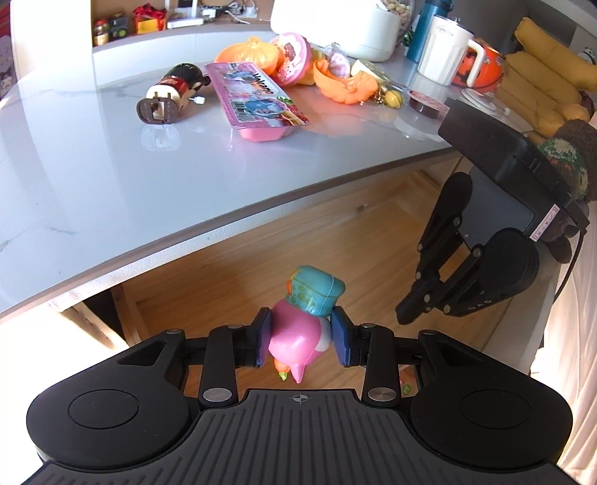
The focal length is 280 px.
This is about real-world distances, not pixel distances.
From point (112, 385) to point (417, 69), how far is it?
26.77 inches

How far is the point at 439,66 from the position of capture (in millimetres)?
387

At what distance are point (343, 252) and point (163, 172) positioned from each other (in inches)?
9.04

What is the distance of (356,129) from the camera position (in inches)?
8.32

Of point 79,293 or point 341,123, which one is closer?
point 79,293

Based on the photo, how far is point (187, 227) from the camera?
129mm

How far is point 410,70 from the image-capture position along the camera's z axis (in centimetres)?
43.1

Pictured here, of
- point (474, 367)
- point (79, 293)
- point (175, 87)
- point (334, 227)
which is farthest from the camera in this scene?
point (334, 227)

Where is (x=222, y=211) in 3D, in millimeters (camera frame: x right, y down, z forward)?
(-34, -25, 137)

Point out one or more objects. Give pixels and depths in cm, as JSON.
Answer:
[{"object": "white appliance", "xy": [335, 26], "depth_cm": 33.5}, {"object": "teal hat", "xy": [316, 291], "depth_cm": 13.3}, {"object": "brown wind-up toy", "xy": [170, 99], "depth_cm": 14.8}, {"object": "pink blister pack", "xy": [258, 100], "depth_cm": 14.9}, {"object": "white mug", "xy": [446, 52], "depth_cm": 35.7}]

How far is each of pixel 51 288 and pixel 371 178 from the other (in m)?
0.197

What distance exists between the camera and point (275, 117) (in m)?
0.142

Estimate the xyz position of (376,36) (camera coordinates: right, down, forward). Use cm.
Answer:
(13.1, -35.1, 33.1)

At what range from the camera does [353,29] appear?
32.5 cm

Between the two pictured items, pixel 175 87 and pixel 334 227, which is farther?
pixel 334 227

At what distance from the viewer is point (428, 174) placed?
36.1cm

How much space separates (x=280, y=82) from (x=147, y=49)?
0.303 m

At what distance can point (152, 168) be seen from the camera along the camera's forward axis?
0.488ft
